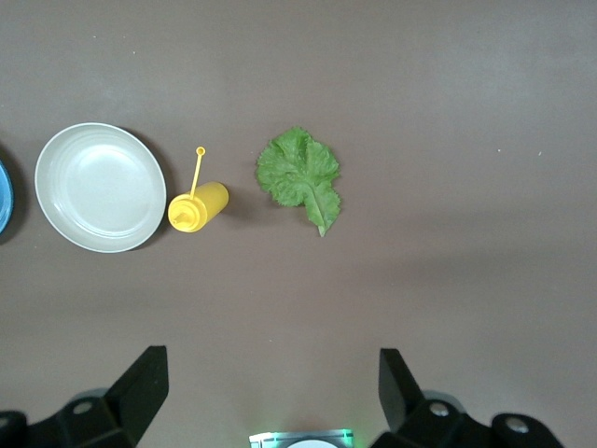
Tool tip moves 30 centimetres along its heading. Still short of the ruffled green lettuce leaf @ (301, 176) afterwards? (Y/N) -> Y.
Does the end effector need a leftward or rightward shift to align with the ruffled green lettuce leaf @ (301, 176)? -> Right.
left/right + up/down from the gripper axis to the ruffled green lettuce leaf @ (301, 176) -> 1.6 centimetres right and 8.8 centimetres up.
